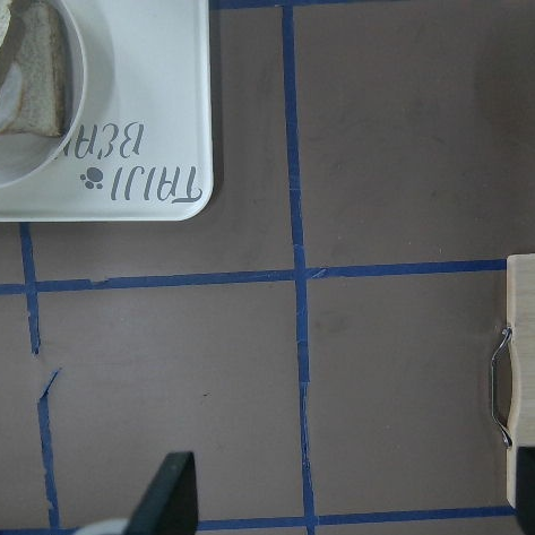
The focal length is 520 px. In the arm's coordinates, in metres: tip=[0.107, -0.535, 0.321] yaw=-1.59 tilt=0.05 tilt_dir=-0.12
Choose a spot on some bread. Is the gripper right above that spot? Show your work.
Bread: at (41, 57)
Spot straight below the gripper: (326, 317)
Error right in the image ≈ -0.232 m
Error up in the image ≈ 0.226 m
Image right, in the arm's axes = (cos(yaw), sin(yaw)) = (cos(-1.59), sin(-1.59)) = (-0.019, -1.000)
Image up, in the arm's axes = (-sin(yaw), cos(yaw)) = (1.000, -0.019)
Move = error right × image right + error up × image up = -0.232 × (-0.019, -1.000) + 0.226 × (1.000, -0.019) = (0.230, 0.228) m
New position = tip + move = (0.107, -0.535) + (0.230, 0.228) = (0.337, -0.307) m
Distance to move = √(0.230² + 0.228²) = 0.324 m
Lined up (within 0.02 m)? 0.324 ≥ 0.02, so no
